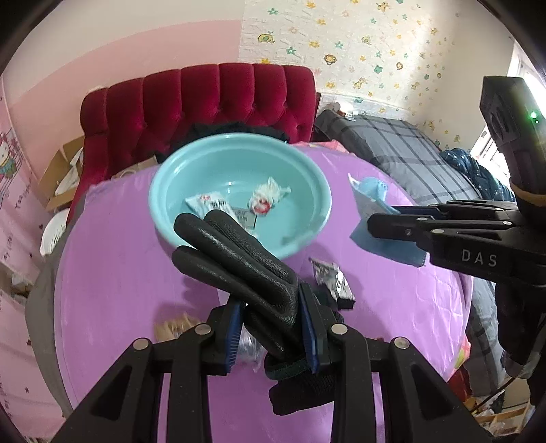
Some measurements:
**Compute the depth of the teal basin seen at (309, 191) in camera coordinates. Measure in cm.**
34.1 centimetres

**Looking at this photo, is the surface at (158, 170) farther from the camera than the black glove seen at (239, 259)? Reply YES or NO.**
YES

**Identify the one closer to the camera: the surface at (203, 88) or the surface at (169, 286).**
the surface at (169, 286)

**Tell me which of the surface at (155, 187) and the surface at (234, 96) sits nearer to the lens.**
the surface at (155, 187)

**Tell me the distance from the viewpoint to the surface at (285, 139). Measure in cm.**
103.5 centimetres

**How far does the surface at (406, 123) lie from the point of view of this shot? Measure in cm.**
140.8 centimetres

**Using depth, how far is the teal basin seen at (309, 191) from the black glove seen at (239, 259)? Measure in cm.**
26.2 centimetres

